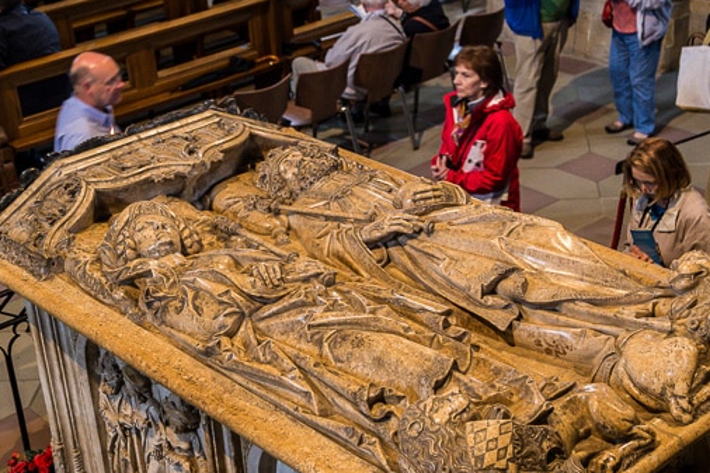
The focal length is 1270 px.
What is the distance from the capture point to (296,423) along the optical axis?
10.8 feet

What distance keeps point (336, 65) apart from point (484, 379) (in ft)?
13.6

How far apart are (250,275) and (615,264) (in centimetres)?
109

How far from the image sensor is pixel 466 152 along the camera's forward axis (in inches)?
202

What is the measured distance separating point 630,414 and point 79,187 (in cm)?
215

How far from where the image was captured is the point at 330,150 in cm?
464

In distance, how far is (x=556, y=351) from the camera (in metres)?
3.52

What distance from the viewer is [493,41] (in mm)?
8056

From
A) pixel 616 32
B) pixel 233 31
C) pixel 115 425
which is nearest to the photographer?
pixel 115 425

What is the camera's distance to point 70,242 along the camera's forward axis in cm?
420

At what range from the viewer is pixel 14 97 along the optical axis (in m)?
7.07

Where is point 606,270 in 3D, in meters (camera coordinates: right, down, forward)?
(0.72, 0.10, 3.62)

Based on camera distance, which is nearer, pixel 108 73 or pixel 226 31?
pixel 108 73

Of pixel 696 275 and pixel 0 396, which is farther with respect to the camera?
pixel 0 396

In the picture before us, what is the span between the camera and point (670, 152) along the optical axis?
4180 millimetres

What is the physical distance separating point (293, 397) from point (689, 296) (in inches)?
43.2

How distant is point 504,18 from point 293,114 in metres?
1.83

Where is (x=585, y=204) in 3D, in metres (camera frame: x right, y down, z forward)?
(1.24, -0.17, 6.79)

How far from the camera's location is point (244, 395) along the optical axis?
3449 mm

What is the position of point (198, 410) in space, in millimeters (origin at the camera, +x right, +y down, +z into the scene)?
(-472, 526, 3818)

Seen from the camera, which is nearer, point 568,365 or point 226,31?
point 568,365

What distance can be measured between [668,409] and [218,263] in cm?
146

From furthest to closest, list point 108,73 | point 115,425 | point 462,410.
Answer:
point 108,73 > point 115,425 > point 462,410
